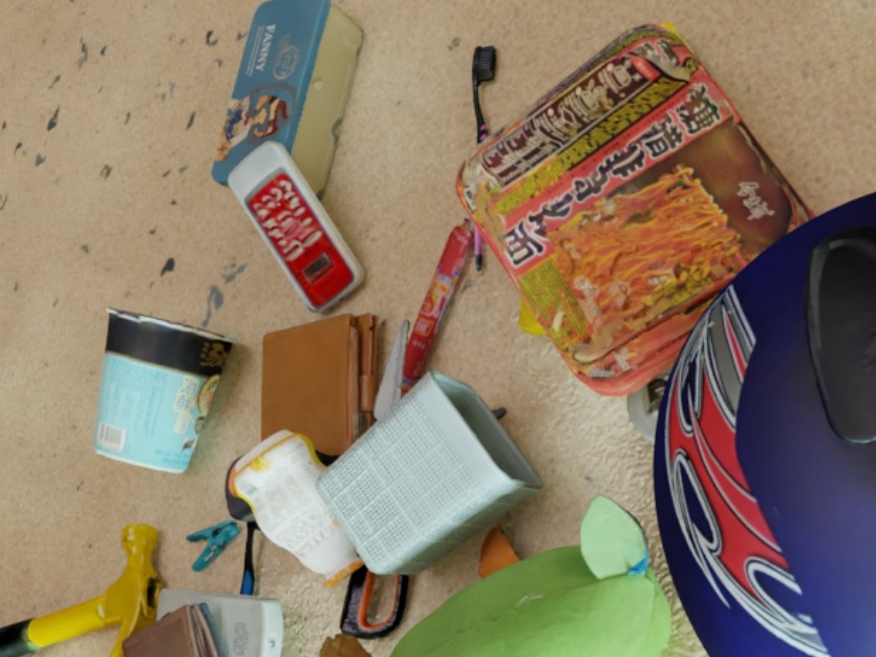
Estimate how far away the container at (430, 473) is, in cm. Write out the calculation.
Endpoints: (342, 530), (498, 419)
True size: about 12.5 cm
Size in pixels = sqrt((498 - 342)^2 + (530 - 419)^2) = 191 px
Focal length: about 1300 px
Depth = focal length * true size / size in pixels = 1300 * 12.5 / 191 = 85.1 cm
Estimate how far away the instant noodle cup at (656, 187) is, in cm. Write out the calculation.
Endpoints: (522, 316), (755, 137)
True size: about 18.0 cm
Size in pixels = sqrt((755 - 522)^2 + (316 - 137)^2) = 294 px
Depth = focal length * true size / size in pixels = 1300 * 18.0 / 294 = 79.6 cm
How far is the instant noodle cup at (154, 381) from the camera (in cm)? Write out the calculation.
Endpoints: (173, 322), (136, 466)
True size: about 12.3 cm
Size in pixels = sqrt((173 - 136)^2 + (466 - 322)^2) = 149 px
Depth = focal length * true size / size in pixels = 1300 * 12.3 / 149 = 107.3 cm
